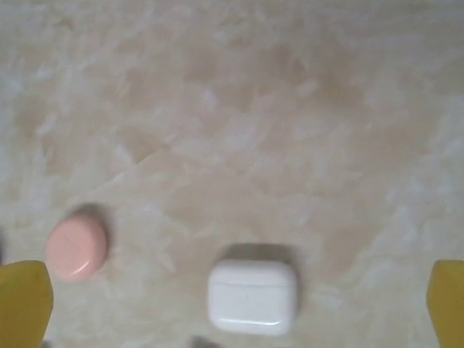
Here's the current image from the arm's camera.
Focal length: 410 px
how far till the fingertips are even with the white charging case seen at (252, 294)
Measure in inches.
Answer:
4.9 in
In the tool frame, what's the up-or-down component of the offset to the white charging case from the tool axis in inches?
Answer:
5.6 in down
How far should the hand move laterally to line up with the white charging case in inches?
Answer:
0.4 in right
